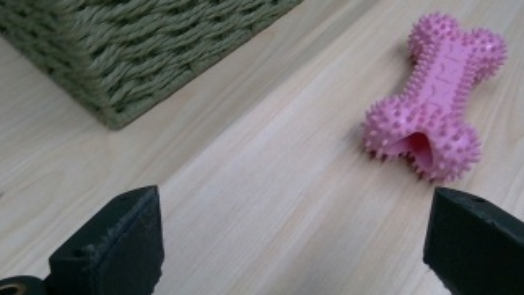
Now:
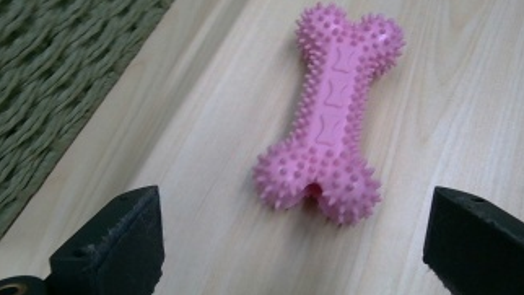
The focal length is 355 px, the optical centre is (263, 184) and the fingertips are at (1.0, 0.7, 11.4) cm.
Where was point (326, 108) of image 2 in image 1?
[438, 81]
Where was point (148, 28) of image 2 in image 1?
[284, 9]
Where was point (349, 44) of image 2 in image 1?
[460, 44]
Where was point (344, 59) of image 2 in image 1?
[455, 52]
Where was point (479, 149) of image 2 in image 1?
out of view
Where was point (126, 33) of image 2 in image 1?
[269, 3]
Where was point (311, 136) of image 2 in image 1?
[423, 96]
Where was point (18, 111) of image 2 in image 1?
[188, 19]
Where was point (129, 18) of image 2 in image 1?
out of view
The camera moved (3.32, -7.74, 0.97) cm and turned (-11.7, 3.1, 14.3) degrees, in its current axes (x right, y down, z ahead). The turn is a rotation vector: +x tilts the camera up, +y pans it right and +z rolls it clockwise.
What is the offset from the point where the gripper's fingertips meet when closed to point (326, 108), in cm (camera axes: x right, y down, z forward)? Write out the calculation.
In image 1: (438, 81)
Lens distortion: small
Corrected for the turn = (438, 81) rotated by (11.7, -3.1, -14.3) degrees = (388, -42)
Shift in y = -42 − 108 = -150 px
Pixels from centre = -42 − 184 = -226 px
Depth = (focal length × move down − pixels from centre × move ahead) ÷ shift = (355 × (-7.74) − (-226) × 0.97) ÷ (-150) = (-2747.7 − (-219.22)) ÷ (-150) = -2528.48 ÷ (-150) = 16.9 cm
Right of the camera = (x − centre x) × depth ÷ focal length = (326 − 263) × 16.9 ÷ 355 = 3.0 cm
Down from the camera = (y − centre y) × depth ÷ focal length = (108 − 184) × 16.9 ÷ 355 = -3.6 cm
From the fingertips = (right, down, depth) − fingertips = (3.0, -3.6, 16.9) − (1.0, 0.7, 11.4) = (2.0, -4.3, 5.5) cm
Would the fingertips close on that exact spot? no
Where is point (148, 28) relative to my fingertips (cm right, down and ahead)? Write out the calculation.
In image 1: (284, 9)
Lens distortion: small
Corrected for the turn = (284, 9) rotated by (11.7, -3.1, -14.3) degrees = (207, -90)
Shift in y = -90 − 28 = -118 px
Pixels from centre = -90 − 184 = -274 px
Depth = (focal length × move down − pixels from centre × move ahead) ÷ shift = (355 × (-7.74) − (-274) × 0.97) ÷ (-118) = (-2747.7 − (-265.78)) ÷ (-118) = -2481.92 ÷ (-118) = 21.0 cm
Right of the camera = (x − centre x) × depth ÷ focal length = (148 − 263) × 21.0 ÷ 355 = -6.8 cm
Down from the camera = (y − centre y) × depth ÷ focal length = (28 − 184) × 21.0 ÷ 355 = -9.2 cm
From the fingertips = (right, down, depth) − fingertips = (-6.8, -9.2, 21.0) − (1.0, 0.7, 11.4) = (-7.8, -9.9, 9.6) cm
Would the fingertips close on that exact spot? no
